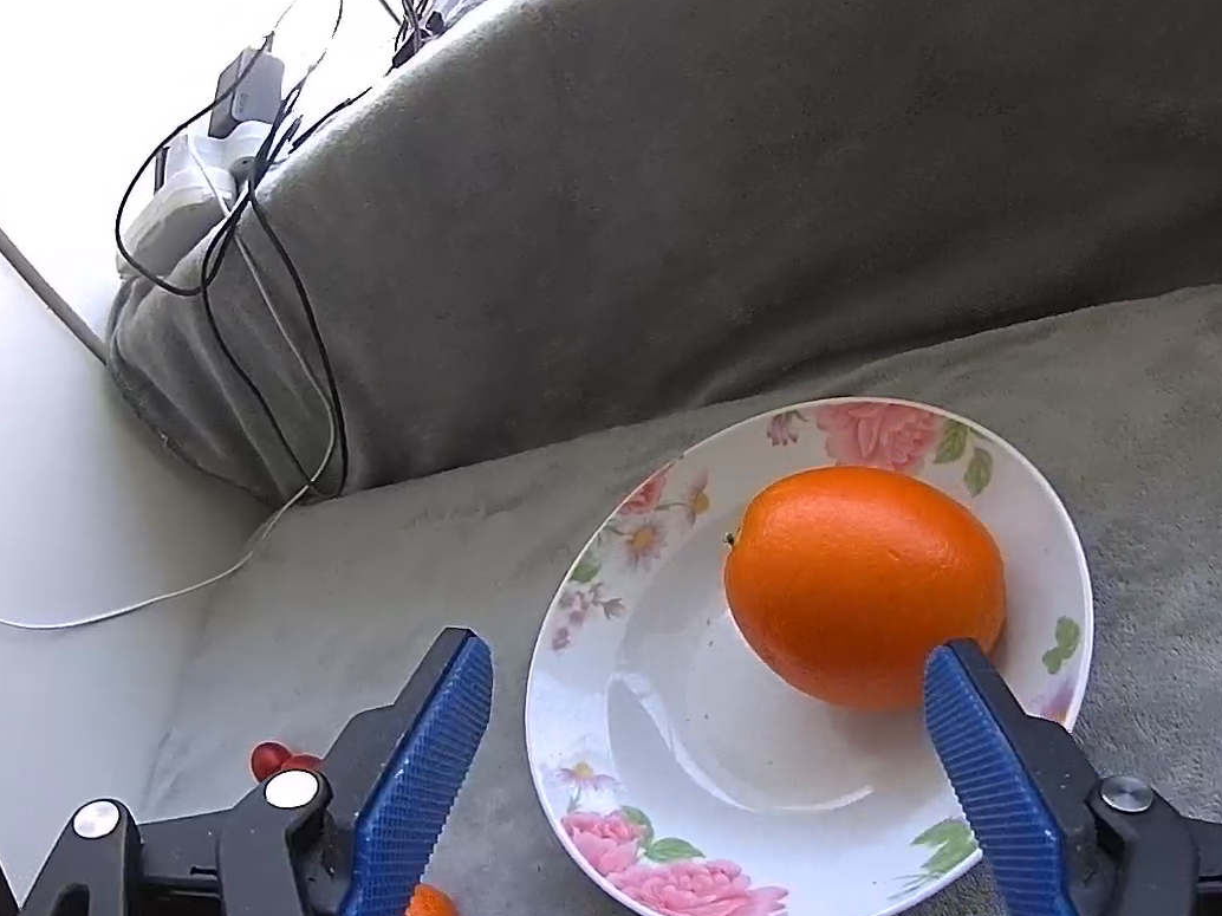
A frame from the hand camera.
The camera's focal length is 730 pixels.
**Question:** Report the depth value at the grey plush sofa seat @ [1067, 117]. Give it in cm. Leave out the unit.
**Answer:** 22.3

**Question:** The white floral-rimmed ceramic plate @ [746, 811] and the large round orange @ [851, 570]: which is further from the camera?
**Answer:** white floral-rimmed ceramic plate

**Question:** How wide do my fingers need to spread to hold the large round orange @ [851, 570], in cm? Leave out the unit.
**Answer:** 7.0

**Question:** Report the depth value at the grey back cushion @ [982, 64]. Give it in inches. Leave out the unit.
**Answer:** 8.5

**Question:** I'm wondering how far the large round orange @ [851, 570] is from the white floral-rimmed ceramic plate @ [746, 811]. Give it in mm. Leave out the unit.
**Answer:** 92

